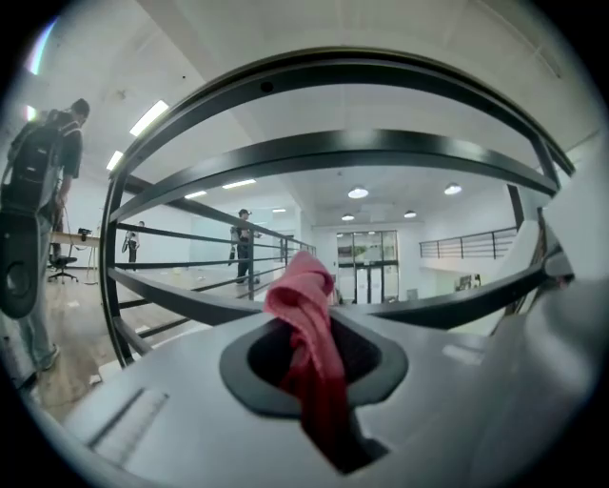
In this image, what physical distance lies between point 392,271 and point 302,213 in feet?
19.211

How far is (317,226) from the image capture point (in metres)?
7.414

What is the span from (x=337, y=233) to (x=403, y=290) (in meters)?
4.710

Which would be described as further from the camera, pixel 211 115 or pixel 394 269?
pixel 394 269

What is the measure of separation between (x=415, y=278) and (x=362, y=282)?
294.2cm

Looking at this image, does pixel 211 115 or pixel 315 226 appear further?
pixel 315 226

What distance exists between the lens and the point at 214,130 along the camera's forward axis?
2258 millimetres

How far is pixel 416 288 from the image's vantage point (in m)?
6.298

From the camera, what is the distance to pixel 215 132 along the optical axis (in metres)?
2.317

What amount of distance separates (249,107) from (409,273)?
8744 mm

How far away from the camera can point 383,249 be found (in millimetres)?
7162

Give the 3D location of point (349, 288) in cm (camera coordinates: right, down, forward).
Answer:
(230.8, 274.9, 712.0)

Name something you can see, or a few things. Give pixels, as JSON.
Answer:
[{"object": "red cloth", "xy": [306, 329]}]

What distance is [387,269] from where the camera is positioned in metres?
6.992

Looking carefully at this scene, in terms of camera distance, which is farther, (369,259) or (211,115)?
(369,259)

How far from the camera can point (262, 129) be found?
1.439 meters

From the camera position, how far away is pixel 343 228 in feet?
23.981

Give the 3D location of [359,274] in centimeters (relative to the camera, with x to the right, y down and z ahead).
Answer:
(281.3, 204.8, 715.8)
